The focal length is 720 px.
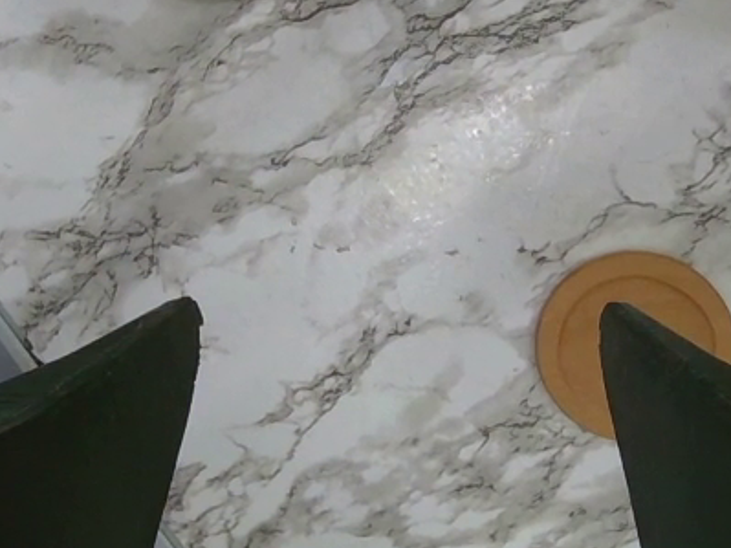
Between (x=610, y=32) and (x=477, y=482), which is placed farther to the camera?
(x=477, y=482)

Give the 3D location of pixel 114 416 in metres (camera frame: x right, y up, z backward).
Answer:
(-0.038, -0.022, -0.114)

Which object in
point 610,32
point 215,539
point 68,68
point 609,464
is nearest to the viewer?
point 610,32

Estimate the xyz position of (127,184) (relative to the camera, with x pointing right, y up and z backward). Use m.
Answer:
(-0.122, 0.047, -0.380)

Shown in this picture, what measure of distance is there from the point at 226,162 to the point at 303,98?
51 mm

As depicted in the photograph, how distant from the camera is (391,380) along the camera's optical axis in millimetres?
363

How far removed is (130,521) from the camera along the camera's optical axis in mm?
121

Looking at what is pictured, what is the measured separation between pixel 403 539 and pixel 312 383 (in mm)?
93

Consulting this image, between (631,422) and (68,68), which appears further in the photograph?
(68,68)

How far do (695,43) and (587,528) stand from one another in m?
0.235

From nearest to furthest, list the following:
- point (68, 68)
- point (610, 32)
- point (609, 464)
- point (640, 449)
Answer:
point (640, 449), point (610, 32), point (609, 464), point (68, 68)

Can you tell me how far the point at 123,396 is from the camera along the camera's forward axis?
0.117 meters

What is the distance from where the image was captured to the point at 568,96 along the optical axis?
1.036 ft

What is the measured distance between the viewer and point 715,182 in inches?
12.05

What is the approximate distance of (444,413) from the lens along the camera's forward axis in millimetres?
359

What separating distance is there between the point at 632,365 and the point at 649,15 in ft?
0.765

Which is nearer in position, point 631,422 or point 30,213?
point 631,422

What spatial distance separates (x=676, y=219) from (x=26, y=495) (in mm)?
291

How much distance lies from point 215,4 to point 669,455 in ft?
1.035

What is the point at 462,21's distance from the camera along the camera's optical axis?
322 mm

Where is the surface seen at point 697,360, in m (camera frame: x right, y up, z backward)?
(0.050, -0.013, -0.106)

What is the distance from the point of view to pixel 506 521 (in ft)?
1.182

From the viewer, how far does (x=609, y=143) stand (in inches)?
12.40
